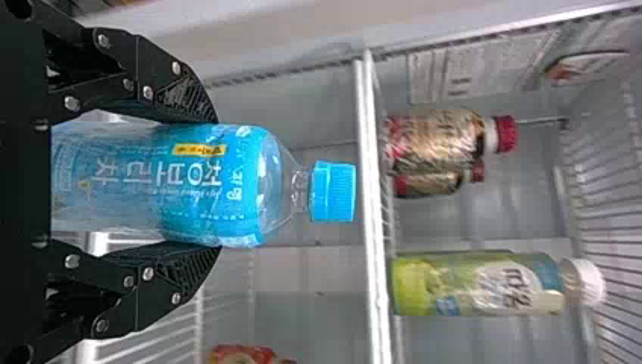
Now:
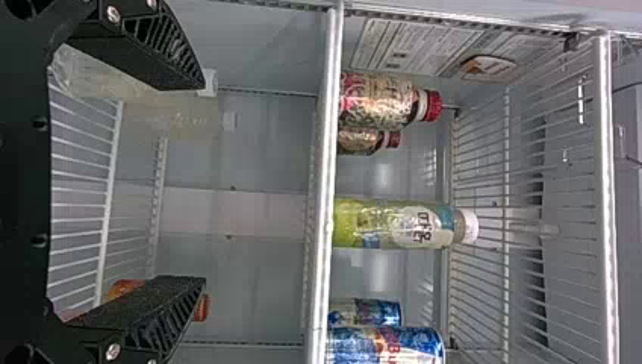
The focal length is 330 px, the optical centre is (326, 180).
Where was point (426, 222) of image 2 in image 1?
[518, 282]
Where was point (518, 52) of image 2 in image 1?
[627, 38]
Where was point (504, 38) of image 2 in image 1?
[596, 29]
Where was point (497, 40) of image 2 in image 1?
[585, 34]
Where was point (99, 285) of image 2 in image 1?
[198, 352]
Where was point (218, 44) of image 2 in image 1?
[277, 113]
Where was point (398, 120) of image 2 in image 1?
[463, 159]
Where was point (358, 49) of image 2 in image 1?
[411, 86]
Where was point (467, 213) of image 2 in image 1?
[582, 264]
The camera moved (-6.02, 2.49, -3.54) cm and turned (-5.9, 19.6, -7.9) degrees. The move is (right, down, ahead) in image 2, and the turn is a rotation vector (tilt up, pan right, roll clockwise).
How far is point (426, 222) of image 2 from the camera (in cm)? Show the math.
Same point in image 1: (518, 282)
Lens distortion: small
Without the rotation = (518, 282) rotated by (5.9, -19.6, 7.9) degrees = (374, 251)
Parallax in x = 374 − 426 = -52 px
Pixels from centre = 374 − 326 = 48 px
Depth = (focal length × move right − pixels from centre × move ahead) / parallax = (330 × (-6.02) − 48 × (-3.54)) / (-52) = (-1986.6 − (-169.92)) / (-52) = -1816.68 / (-52) = 34.9 cm
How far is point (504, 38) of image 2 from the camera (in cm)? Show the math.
Same point in image 1: (596, 29)
Lens distortion: small
Without the rotation = (596, 29) rotated by (5.9, -19.6, 7.9) degrees = (467, 46)
Parallax in x = 467 − 504 = -37 px
Pixels from centre = 467 − 326 = 141 px
Depth = (focal length × move right − pixels from centre × move ahead) / parallax = (330 × (-6.02) − 141 × (-3.54)) / (-37) = (-1986.6 − (-499.14)) / (-37) = -1487.46 / (-37) = 40.2 cm
